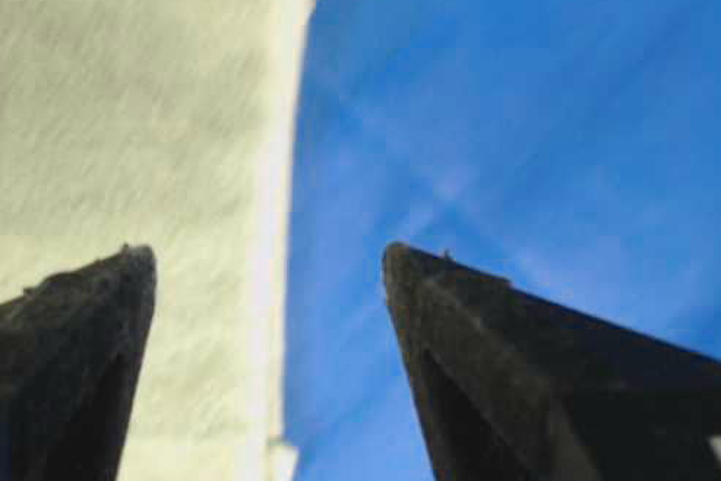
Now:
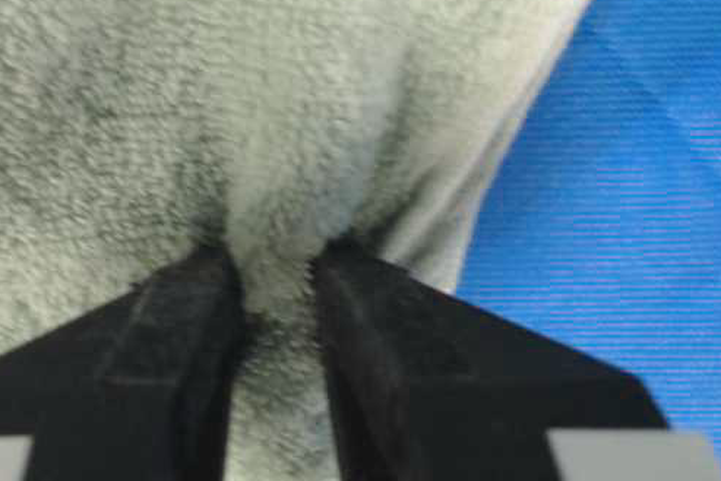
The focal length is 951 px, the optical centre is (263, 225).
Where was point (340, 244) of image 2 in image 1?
moved
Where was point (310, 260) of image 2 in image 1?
moved
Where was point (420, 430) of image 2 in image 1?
on the gripper
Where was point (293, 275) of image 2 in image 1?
moved
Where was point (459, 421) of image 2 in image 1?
on the gripper
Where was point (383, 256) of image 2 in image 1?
moved
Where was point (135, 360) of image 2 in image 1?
on the gripper
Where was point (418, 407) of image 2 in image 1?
on the gripper
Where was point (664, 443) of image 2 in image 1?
on the gripper
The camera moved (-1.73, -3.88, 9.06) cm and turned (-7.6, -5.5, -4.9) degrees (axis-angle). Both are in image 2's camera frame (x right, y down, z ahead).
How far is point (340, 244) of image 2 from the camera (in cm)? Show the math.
Match in image 1: it moved, so can't triangulate
Depth by eye ≈ 14.1 cm
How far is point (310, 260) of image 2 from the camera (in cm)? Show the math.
Match in image 1: it moved, so can't triangulate
Depth by eye ≈ 14.3 cm
